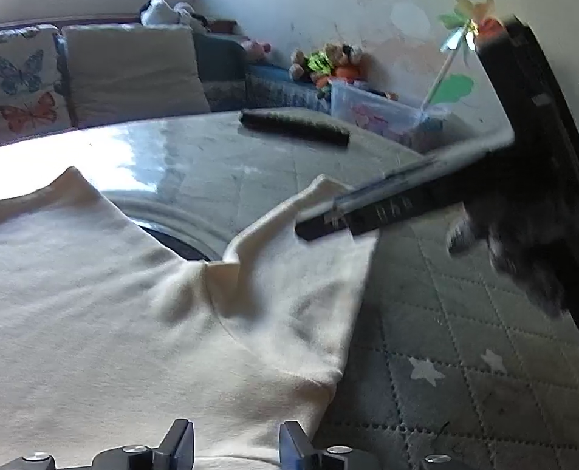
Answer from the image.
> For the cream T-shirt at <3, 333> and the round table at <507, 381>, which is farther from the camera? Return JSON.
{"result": "round table"}
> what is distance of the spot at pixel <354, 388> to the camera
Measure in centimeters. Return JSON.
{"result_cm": 22.8}
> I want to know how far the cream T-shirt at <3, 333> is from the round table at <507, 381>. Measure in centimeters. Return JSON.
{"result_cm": 30.5}
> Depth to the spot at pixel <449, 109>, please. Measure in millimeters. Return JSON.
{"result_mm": 1608}
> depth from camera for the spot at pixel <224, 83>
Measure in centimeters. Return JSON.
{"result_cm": 211.3}
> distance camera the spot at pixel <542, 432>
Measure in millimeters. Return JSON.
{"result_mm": 219}
